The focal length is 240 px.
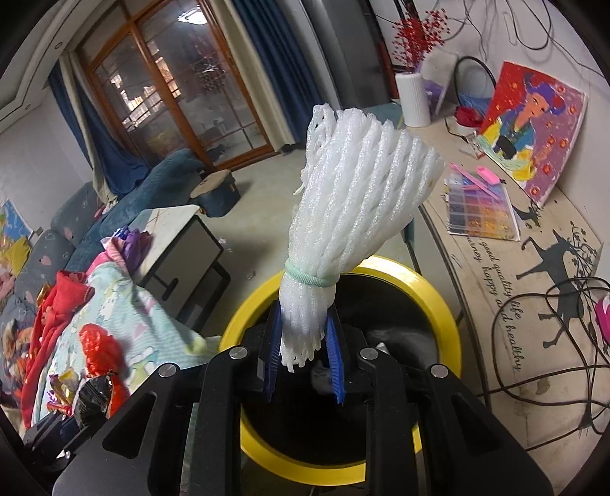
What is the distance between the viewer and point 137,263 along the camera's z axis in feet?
2.343

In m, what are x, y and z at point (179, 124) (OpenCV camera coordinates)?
(-1.273, -1.299, 1.912)

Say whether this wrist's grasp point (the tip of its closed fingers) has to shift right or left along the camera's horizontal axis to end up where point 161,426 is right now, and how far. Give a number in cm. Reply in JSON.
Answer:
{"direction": "left", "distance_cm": 3.8}

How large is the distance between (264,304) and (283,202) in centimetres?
121.1

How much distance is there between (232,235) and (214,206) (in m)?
0.323

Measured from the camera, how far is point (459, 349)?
16.8cm

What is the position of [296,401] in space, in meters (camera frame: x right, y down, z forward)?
(-0.011, 0.258, 0.343)

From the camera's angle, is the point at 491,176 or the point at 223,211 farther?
the point at 223,211

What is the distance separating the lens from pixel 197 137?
2.125 m

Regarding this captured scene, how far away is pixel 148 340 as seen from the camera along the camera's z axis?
0.248 meters

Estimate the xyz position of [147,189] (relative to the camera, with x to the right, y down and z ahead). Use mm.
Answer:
(-1236, -491, 1511)

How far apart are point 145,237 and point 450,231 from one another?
100.4 centimetres

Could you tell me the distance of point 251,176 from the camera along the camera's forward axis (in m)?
1.932

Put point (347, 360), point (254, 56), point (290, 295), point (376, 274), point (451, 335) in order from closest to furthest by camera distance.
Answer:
point (347, 360) < point (290, 295) < point (451, 335) < point (376, 274) < point (254, 56)

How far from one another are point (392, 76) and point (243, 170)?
1569 millimetres

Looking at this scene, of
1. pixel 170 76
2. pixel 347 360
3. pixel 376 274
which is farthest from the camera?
pixel 170 76

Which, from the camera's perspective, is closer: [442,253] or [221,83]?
[442,253]

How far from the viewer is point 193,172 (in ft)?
6.813

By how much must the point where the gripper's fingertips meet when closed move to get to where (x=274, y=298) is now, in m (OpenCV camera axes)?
(-0.040, 0.028, 0.182)

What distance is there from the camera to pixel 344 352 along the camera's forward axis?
0.074m

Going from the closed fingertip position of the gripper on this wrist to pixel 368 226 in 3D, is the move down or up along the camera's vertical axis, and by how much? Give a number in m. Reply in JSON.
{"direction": "up", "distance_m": 0.045}

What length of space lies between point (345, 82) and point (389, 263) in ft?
4.915

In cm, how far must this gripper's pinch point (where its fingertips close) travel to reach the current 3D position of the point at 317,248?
5.5

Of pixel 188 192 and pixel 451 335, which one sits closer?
pixel 451 335

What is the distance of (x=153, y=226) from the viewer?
91.1cm

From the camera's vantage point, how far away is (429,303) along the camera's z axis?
217 millimetres

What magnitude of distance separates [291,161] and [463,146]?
152.2cm
